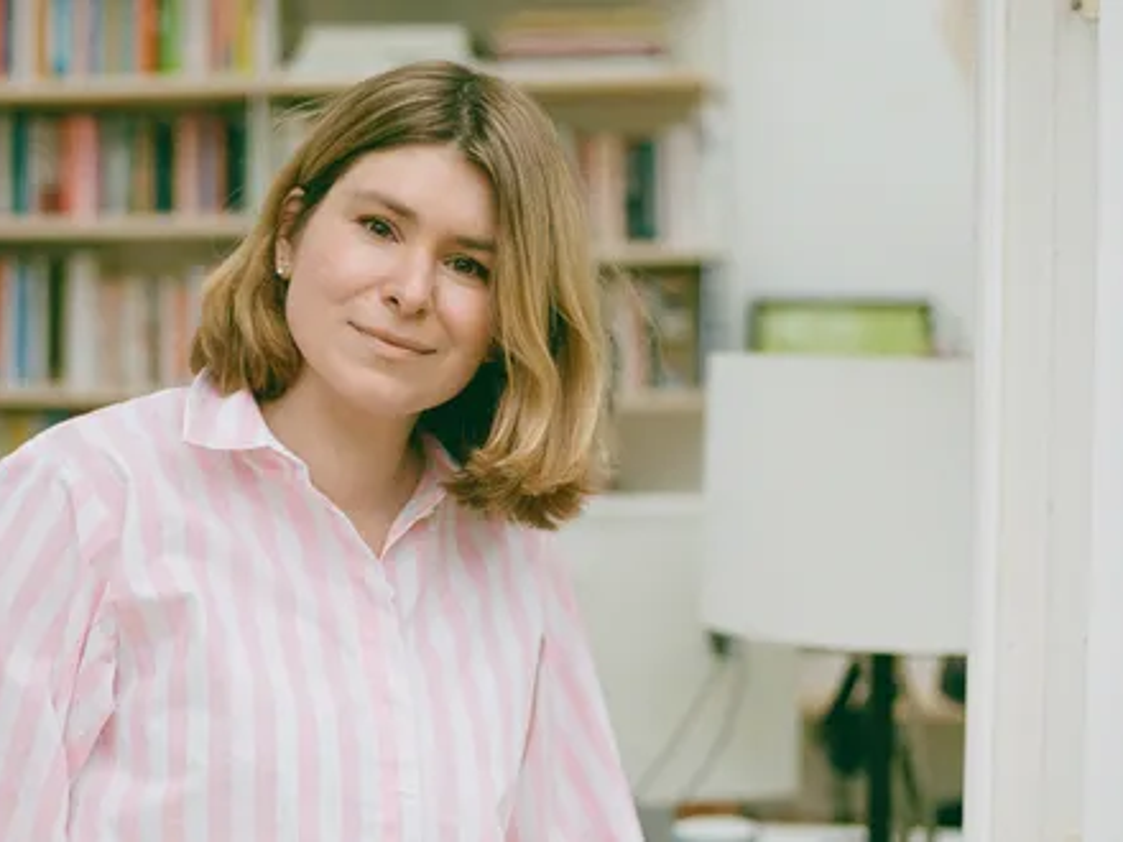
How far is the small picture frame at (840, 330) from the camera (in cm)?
288.9
